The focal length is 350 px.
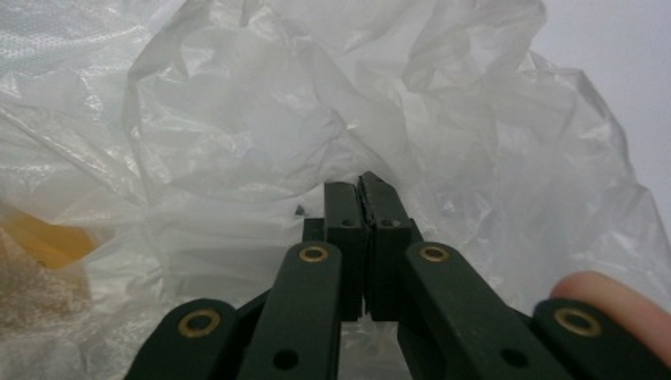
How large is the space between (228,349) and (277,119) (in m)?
0.098

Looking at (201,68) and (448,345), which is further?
(201,68)

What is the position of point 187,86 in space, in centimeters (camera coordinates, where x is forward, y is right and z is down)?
(13.0, -5.6, -3.9)

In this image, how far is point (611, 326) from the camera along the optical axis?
0.190 ft

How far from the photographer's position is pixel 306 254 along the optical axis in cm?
7.2

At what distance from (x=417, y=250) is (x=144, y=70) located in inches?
4.84

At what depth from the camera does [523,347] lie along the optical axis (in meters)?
0.051

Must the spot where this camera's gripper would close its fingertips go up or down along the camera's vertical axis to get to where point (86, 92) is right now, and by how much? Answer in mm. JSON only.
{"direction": "up", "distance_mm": 44}

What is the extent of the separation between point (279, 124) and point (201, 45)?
4.1cm

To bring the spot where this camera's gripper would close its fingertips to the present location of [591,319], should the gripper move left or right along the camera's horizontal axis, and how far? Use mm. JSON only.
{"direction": "right", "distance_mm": 36}

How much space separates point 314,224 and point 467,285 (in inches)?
1.68

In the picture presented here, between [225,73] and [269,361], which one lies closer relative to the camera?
[269,361]

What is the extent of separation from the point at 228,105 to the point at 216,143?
0.016 meters

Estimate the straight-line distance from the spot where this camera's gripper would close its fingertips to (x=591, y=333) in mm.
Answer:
67

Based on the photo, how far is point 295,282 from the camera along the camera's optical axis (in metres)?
0.064

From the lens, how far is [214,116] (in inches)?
5.22

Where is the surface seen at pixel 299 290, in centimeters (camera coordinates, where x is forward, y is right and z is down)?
(6.2, -0.6, 1.8)

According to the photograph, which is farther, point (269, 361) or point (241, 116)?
point (241, 116)

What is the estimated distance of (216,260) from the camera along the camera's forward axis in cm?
11.7

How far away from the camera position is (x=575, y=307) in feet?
0.199

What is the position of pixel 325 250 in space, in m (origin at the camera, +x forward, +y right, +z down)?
(0.073, -0.002, 0.013)

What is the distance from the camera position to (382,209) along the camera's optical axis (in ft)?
0.283

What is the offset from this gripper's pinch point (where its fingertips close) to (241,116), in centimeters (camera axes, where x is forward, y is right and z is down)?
(2.4, -4.6, -3.5)

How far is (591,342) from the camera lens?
56mm
